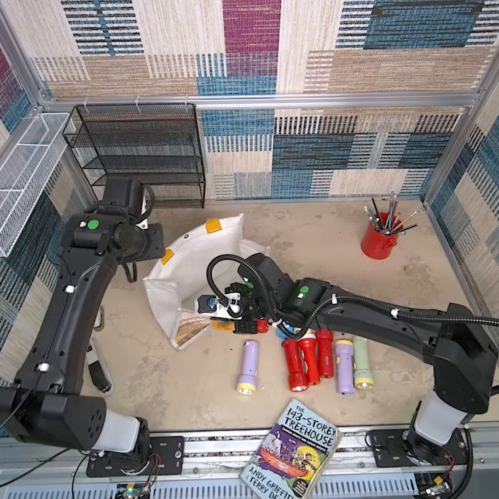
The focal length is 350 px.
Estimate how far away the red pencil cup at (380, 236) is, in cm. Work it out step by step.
Physical span: about 14.7 cm
Edges: (370, 257), (391, 214)
Span in pixels = sqrt((391 - 370)^2 + (257 - 214)^2) = 48 px
Depth = focal length * physical span / span in pixels = 350 * 14.7 / 48 = 107.2 cm
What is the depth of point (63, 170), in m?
1.088
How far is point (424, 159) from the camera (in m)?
1.154
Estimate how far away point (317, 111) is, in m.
1.014
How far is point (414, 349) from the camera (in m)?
0.483
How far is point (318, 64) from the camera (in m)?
0.899
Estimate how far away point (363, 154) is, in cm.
114.3
